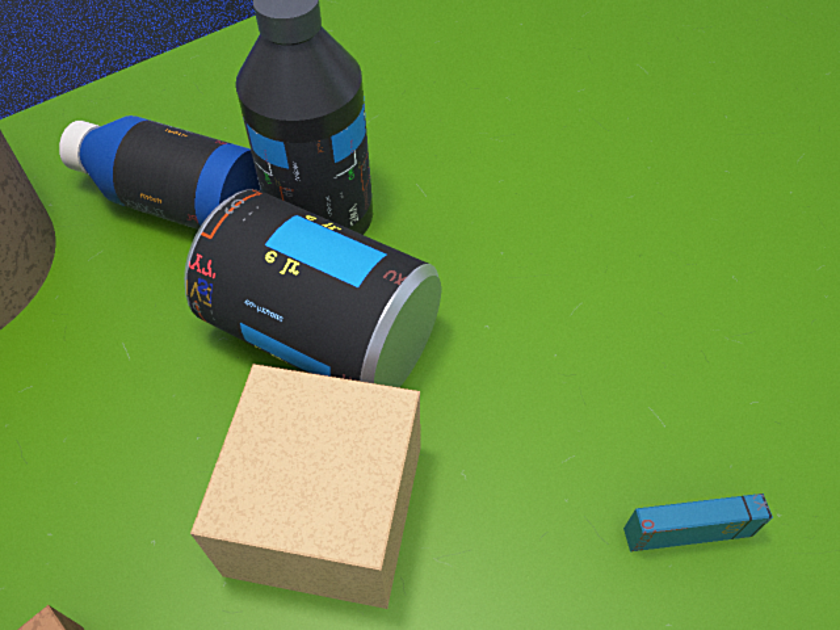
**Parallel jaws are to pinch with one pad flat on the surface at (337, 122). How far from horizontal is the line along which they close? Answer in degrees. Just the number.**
0

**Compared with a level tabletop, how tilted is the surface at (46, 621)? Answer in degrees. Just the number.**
1

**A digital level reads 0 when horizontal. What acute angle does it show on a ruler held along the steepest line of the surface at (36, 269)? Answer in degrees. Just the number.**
89

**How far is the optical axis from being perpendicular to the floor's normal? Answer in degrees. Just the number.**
55

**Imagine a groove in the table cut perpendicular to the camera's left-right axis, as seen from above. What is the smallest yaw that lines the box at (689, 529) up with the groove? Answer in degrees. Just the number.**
84

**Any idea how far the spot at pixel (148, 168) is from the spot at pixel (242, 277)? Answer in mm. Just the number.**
115

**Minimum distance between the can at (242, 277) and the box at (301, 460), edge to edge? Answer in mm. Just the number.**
5

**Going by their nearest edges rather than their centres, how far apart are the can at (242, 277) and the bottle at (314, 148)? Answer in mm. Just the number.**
5

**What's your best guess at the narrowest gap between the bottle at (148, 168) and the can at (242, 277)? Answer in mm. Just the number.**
22

